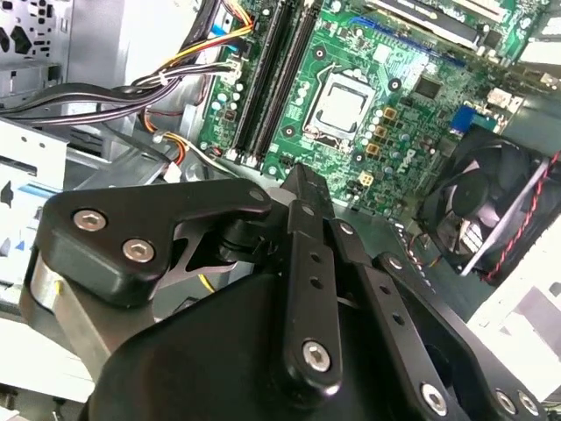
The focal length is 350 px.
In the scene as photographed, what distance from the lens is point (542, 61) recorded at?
0.282m

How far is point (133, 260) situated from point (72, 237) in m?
0.013

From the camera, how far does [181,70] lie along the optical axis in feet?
0.869

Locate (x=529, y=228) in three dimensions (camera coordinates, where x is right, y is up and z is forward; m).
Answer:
(0.156, -0.013, 0.214)

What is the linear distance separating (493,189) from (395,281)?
178 millimetres

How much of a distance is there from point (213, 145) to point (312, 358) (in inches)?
12.01

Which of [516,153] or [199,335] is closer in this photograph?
[199,335]

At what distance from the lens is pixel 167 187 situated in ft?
0.322

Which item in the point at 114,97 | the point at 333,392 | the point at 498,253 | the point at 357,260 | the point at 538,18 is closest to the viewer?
the point at 333,392

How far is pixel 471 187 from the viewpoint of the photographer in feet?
0.852

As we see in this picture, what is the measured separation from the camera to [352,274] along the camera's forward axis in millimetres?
102

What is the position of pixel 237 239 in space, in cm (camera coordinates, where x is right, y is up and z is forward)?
(-1.3, -1.0, 11.1)

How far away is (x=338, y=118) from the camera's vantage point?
327 millimetres

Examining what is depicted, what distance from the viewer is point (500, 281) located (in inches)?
8.98

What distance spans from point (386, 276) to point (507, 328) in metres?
0.468

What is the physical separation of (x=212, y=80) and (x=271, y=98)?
0.194 feet

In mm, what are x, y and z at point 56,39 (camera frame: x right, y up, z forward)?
(-206, 156, 317)

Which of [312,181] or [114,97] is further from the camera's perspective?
[114,97]

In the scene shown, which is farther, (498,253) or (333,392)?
(498,253)

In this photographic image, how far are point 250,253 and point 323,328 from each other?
4.7 centimetres

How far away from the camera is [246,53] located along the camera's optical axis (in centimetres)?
29.2

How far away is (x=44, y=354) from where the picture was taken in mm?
513

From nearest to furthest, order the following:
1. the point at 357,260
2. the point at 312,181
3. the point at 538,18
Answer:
the point at 357,260, the point at 312,181, the point at 538,18
